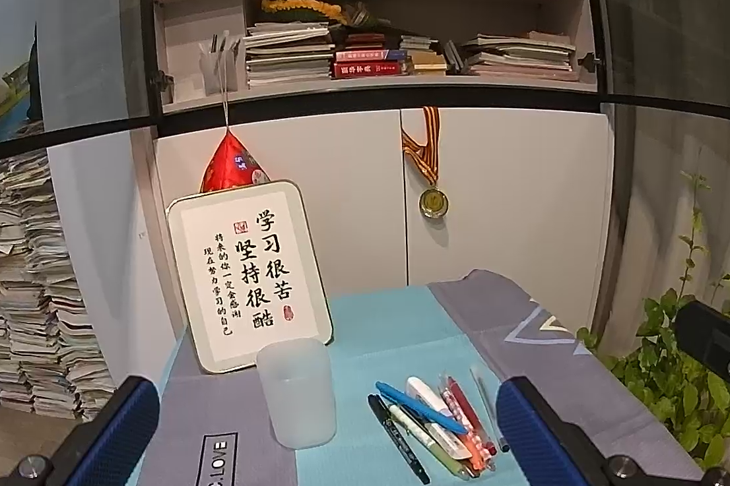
Operator: If you stuck a marker halfway between the frosted white cup and the medal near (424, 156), which side of the marker would the frosted white cup be on, left or right?
Robot: Left
Operator: In the camera image, which one lacks the other on its left side: the medal or the frosted white cup?
Robot: The frosted white cup
Operator: Making a collage where they overlap and the real depth order is kept, which of the medal or the frosted white cup goes behind?
Robot: The medal
